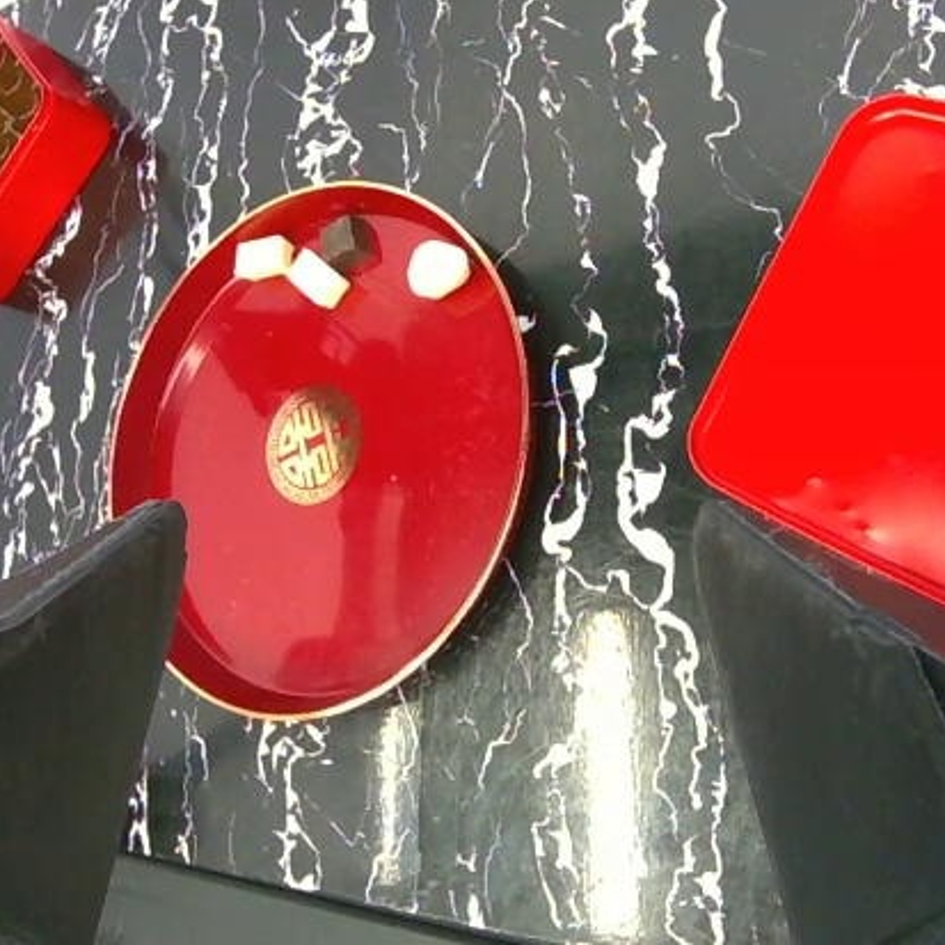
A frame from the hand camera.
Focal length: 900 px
1. In a copy of this image mirrored top-to-bottom, is the gold emblem at column 312, row 447 to the left or right of the red lid at column 936, row 396?
left
2. If an editor dragged the two together until they overlapped, respecting occlusion by depth, which of the gold emblem at column 312, row 447 or the red lid at column 936, row 396 would stay fully visible?
the red lid
3. Which side of the red lid at column 936, row 396 would I tap, right or left as seen in the image, to move it closer to the gold emblem at column 312, row 447?
right
